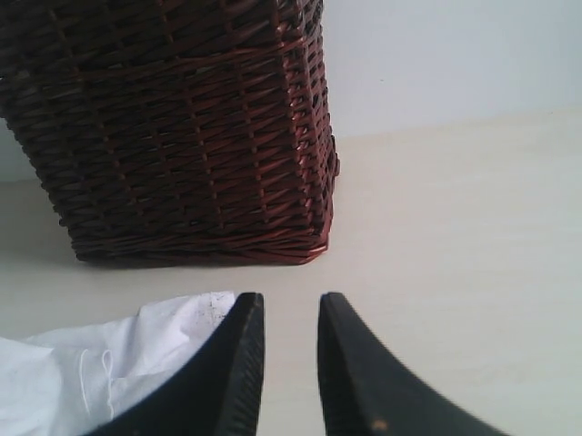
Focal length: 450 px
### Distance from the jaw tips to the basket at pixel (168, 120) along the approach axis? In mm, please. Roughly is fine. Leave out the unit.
263

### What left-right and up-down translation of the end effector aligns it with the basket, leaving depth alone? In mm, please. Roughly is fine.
96 to the left / 8 up

